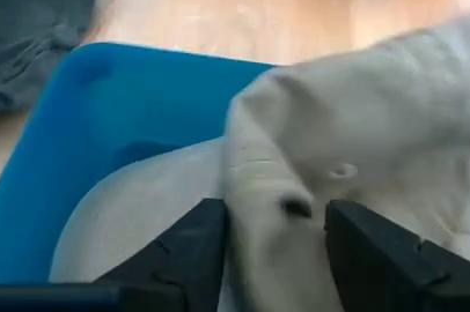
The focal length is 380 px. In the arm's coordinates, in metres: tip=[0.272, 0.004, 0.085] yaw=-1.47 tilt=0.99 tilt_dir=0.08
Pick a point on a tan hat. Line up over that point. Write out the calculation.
Tan hat: pixel (271, 183)
Spot straight below the gripper: (275, 207)
Offset right in the picture ≈ -0.003 m
Offset up in the picture ≈ -0.001 m
Picture right, in the arm's axes = (cos(yaw), sin(yaw)) = (cos(-1.47), sin(-1.47)) = (0.101, -0.995)
Picture up, in the arm's axes = (-sin(yaw), cos(yaw)) = (0.995, 0.101)
Move = offset right × picture right + offset up × picture up = -0.003 × (0.101, -0.995) + (-0.001) × (0.995, 0.101) = (-0.001, 0.003) m
New position = tip + move = (0.272, 0.004) + (-0.001, 0.003) = (0.271, 0.007) m
Distance to move = √((-0.001)² + 0.003²) = 0.003 m
Lined up before moving (within 0.02 m)? 0.003 < 0.02, so yes
